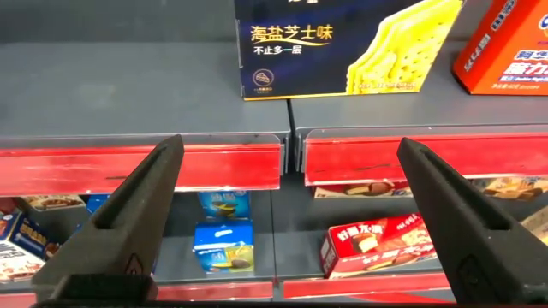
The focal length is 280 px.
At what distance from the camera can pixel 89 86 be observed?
0.253m

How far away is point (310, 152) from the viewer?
0.214 m

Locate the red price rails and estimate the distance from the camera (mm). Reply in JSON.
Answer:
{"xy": [214, 167], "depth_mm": 215}

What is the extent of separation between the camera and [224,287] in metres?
0.512

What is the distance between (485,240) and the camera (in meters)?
0.073

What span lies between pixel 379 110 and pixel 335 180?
0.070 metres

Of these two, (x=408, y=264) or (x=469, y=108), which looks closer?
(x=469, y=108)

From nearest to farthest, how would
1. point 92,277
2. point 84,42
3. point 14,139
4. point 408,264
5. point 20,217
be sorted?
point 92,277 < point 14,139 < point 84,42 < point 20,217 < point 408,264

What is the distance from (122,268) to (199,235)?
40.5cm

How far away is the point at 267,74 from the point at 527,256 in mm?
190

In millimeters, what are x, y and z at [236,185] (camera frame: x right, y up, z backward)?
(-29, -26, -225)

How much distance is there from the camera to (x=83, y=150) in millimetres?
210

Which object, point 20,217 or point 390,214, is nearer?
point 20,217

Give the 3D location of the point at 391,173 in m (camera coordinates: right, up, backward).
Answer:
(0.095, -0.016, -0.225)

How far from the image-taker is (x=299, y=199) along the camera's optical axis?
0.619 meters

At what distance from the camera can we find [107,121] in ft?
0.739

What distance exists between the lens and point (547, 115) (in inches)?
9.06

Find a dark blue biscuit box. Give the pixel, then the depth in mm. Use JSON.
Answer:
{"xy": [343, 43], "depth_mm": 209}
